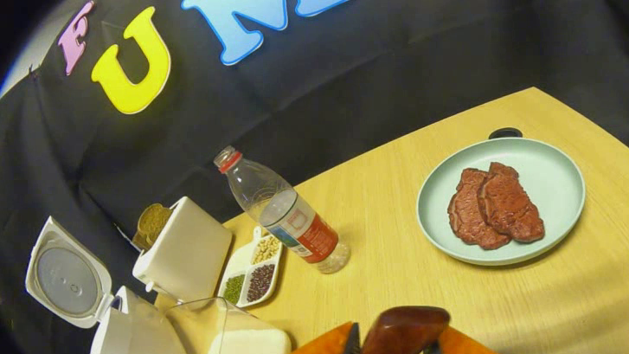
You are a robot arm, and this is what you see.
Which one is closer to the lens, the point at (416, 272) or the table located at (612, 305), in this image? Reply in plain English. The table located at (612, 305), I think.
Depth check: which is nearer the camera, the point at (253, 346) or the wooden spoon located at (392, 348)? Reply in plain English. Going with the wooden spoon located at (392, 348).
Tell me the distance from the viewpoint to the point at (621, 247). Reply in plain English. That's 14.0cm.
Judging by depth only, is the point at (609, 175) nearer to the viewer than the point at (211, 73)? Yes.
